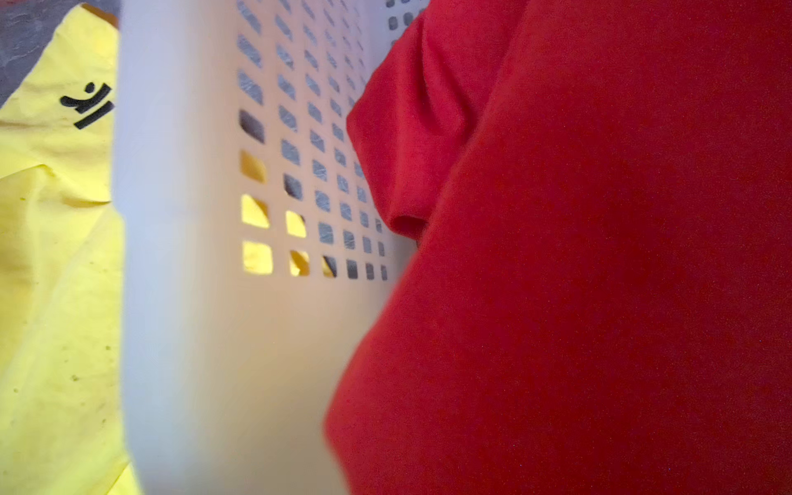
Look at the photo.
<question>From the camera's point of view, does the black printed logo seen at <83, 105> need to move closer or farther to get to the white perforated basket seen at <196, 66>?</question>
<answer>closer</answer>
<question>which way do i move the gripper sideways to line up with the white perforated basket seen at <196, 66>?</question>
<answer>left</answer>
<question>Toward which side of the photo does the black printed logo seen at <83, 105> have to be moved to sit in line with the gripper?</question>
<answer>right</answer>
